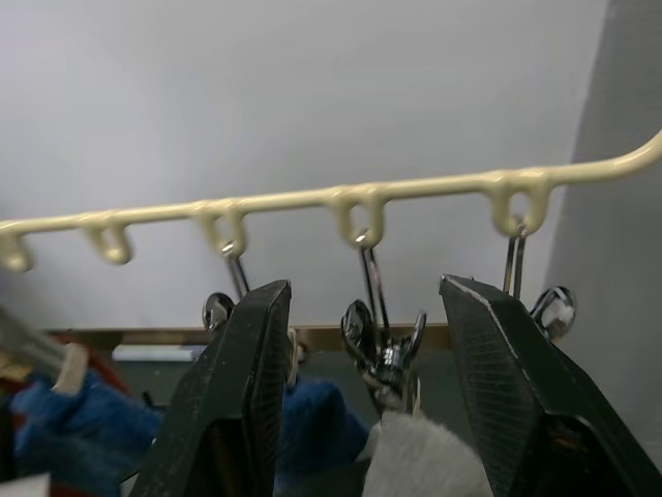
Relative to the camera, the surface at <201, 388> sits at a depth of 7 centimetres.
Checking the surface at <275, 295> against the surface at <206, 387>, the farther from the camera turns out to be the surface at <275, 295>.
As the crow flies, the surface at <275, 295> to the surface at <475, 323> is 4 centimetres.
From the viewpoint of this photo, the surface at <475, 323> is 8 centimetres away.
